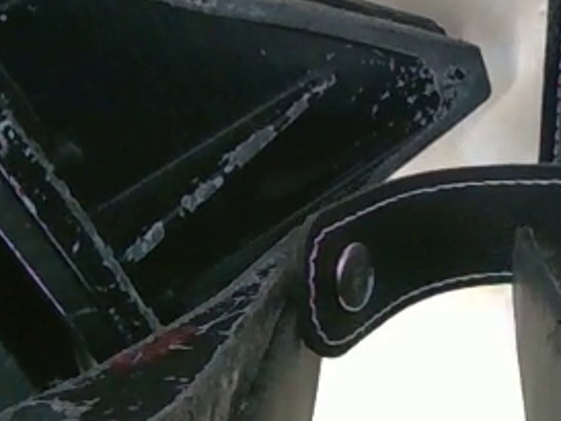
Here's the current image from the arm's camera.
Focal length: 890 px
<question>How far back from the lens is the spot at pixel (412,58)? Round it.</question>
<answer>16 cm</answer>
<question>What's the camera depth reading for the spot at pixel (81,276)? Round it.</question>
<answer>13 cm</answer>
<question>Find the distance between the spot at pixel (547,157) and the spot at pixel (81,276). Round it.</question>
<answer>9 cm</answer>
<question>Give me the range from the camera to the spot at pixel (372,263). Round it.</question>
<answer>14 cm</answer>
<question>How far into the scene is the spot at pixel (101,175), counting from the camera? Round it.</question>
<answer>14 cm</answer>
